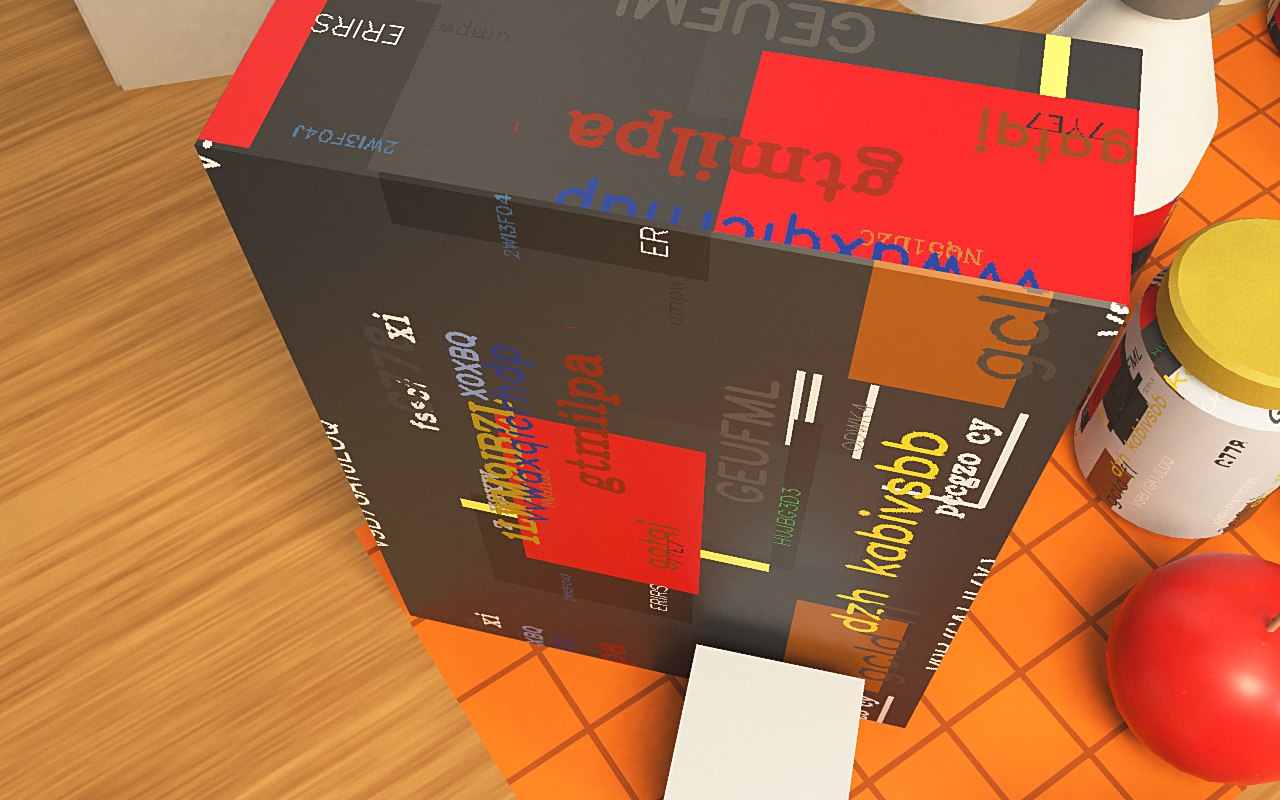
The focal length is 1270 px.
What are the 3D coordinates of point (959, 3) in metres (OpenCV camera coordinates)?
(0.139, -0.172, 0.554)

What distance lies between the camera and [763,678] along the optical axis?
360mm

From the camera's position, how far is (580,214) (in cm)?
21.9

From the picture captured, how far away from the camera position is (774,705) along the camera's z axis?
356 mm

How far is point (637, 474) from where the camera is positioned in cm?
29.7

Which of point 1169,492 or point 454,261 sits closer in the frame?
point 454,261

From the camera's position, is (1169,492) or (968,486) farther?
(1169,492)

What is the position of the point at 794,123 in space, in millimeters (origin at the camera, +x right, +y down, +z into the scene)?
(28, -49, 228)

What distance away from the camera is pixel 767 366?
24.5cm

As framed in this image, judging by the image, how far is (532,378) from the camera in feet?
0.889

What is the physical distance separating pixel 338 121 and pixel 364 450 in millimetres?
112

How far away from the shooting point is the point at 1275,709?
345 millimetres

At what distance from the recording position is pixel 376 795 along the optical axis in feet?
1.290

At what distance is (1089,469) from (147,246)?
1.201 ft

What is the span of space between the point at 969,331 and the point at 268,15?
0.145 metres

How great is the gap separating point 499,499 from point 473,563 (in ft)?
0.161

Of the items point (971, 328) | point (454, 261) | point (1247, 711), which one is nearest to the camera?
point (971, 328)

